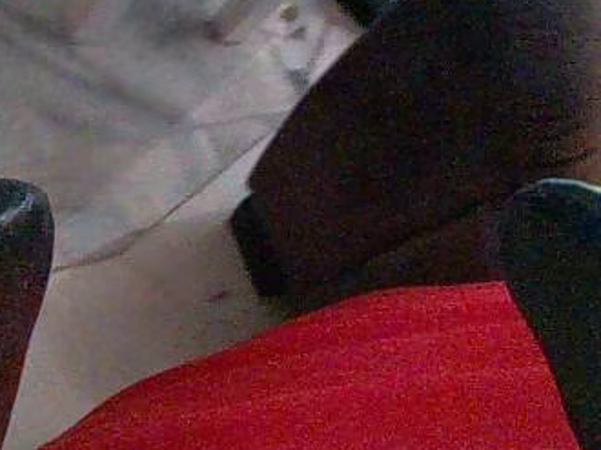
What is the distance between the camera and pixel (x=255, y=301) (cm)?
100.5 cm
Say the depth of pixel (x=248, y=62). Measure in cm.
118.5 cm
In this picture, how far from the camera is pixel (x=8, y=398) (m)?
0.087 m
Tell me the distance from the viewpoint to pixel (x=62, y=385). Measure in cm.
79.0 cm
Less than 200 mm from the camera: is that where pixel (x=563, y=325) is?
yes
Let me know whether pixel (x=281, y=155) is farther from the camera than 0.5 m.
yes
